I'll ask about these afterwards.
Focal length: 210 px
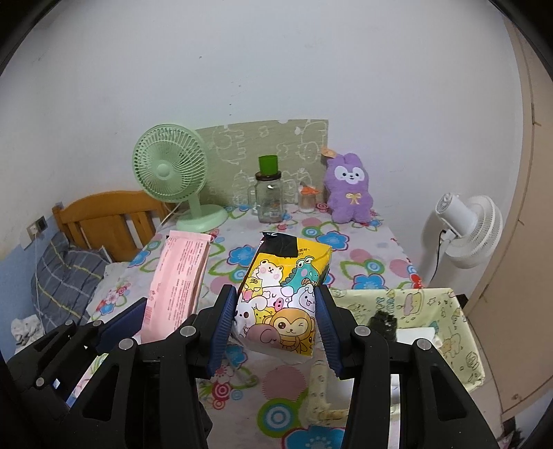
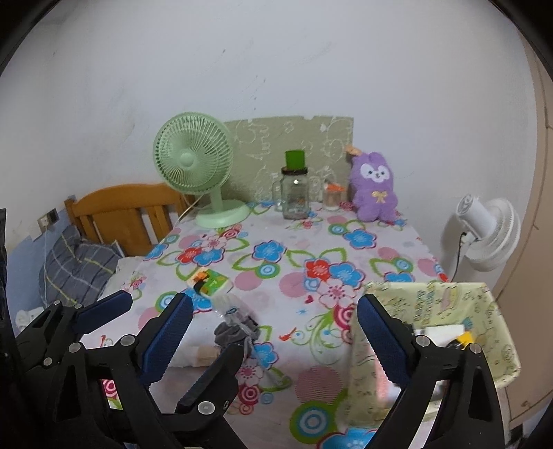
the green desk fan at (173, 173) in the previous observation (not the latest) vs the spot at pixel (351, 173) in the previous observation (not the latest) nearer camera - the green desk fan at (173, 173) in the previous observation (not the latest)
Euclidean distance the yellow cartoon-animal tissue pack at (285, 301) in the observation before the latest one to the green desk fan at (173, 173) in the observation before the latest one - 46.7 centimeters
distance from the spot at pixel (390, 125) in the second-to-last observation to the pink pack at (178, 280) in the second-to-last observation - 72.6 centimeters
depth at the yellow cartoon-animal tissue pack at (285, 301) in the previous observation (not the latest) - 11.0 centimeters
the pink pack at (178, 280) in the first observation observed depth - 12.7 centimeters
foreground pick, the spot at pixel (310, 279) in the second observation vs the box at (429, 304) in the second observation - the box at (429, 304) in the second observation
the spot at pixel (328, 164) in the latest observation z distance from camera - 63.7 centimeters
